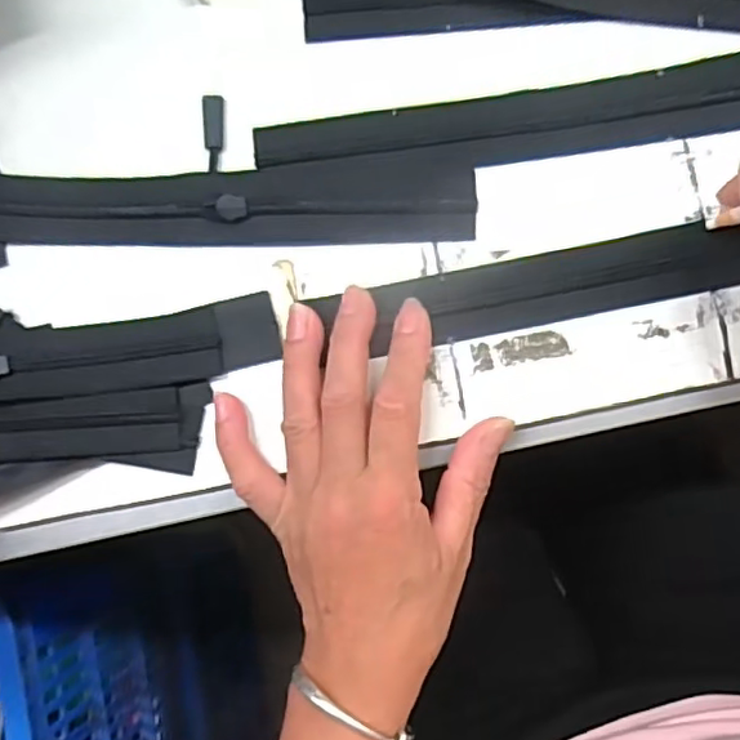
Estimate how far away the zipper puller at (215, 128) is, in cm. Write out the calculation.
Edges: (213, 94), (213, 173)
Physical size ≈ 3.5 cm
Size in pixels = 173 − 94 = 79 px
Focal length ≈ 730 px
Distance = focal length × physical size / size in pixels = 730 × 3.5 / 79 = 32.3 cm
